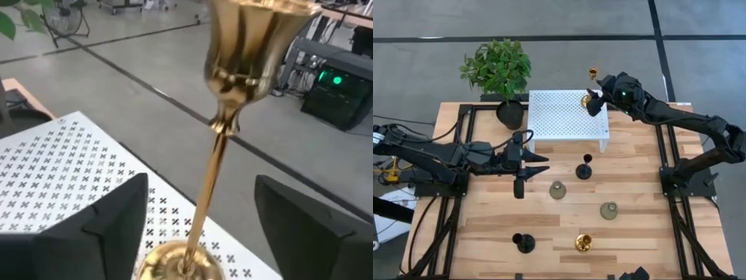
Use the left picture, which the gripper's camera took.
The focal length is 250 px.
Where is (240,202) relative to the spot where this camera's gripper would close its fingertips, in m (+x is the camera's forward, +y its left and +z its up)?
(1.440, -0.321, -0.361)

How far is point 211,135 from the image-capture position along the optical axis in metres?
2.049

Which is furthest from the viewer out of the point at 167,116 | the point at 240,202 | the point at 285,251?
the point at 167,116

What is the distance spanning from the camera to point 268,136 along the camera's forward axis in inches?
83.89

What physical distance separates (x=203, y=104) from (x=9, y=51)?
2297 millimetres

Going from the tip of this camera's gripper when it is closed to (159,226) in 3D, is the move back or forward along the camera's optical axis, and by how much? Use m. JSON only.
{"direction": "forward", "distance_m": 0.113}

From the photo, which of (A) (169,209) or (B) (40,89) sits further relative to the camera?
(B) (40,89)

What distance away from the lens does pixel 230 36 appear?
0.085m

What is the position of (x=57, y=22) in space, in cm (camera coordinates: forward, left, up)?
(318.1, 165.4, 149.5)

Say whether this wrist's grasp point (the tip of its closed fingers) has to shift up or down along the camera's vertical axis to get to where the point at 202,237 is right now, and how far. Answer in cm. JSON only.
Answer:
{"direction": "down", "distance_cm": 6.6}

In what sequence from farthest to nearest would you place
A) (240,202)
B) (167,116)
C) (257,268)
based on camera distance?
(167,116) → (240,202) → (257,268)

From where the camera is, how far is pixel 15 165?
0.836 ft

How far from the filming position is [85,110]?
6.826 ft

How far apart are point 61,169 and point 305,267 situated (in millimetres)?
249

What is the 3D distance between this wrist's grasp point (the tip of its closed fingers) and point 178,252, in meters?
0.100

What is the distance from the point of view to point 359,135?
233.8 cm

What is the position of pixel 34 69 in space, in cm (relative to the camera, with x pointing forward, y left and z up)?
(253.1, 155.0, 71.8)

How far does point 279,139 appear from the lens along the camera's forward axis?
2.122m

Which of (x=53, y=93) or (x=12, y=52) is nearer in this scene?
(x=53, y=93)

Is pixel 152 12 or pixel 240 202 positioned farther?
pixel 152 12

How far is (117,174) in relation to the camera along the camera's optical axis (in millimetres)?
263

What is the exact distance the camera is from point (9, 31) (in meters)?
0.243

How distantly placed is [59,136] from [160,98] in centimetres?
212.3

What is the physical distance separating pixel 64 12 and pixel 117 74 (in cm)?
132.6

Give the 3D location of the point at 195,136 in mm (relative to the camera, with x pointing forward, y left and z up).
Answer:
(2003, -69, 27)

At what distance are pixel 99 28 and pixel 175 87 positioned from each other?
78.85 inches

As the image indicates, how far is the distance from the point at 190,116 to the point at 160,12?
350.5cm
